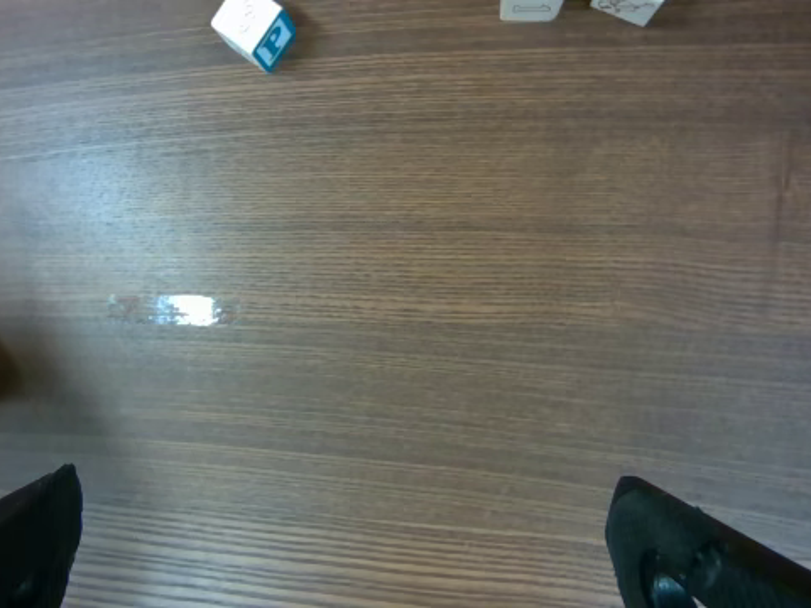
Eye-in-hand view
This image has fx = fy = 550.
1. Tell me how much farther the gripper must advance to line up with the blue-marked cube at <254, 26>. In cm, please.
Close to 26.1 cm.
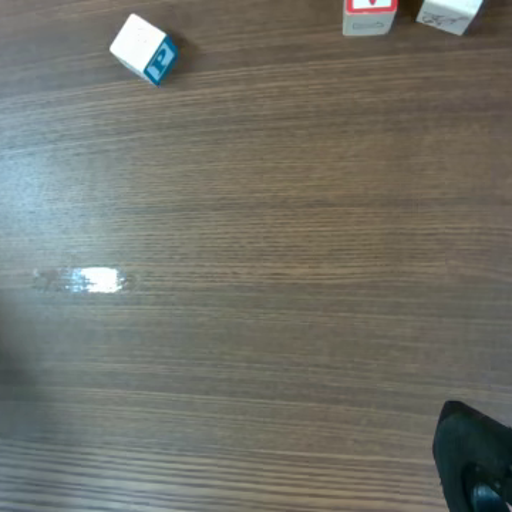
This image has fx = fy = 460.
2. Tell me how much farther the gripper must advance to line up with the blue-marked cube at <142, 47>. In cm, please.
Close to 27.0 cm.
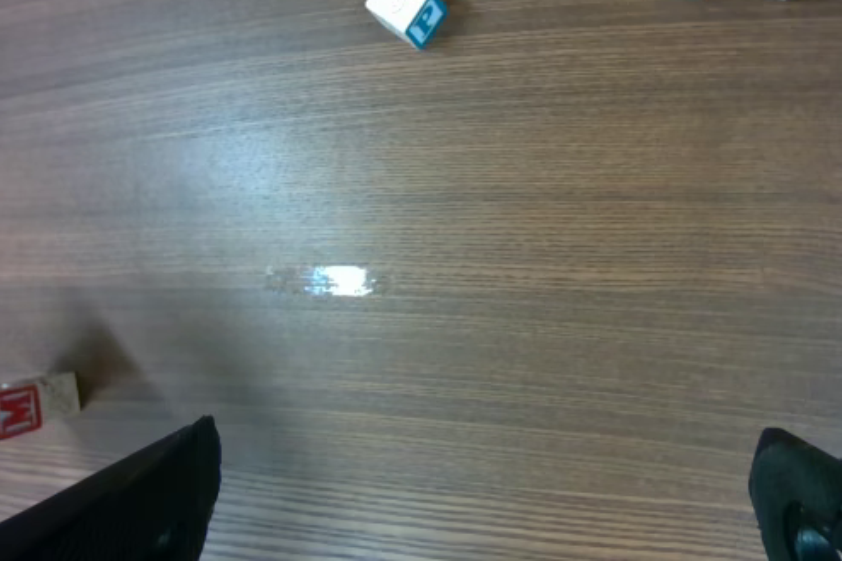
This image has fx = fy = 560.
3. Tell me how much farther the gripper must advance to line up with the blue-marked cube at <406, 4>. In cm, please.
Close to 27.0 cm.
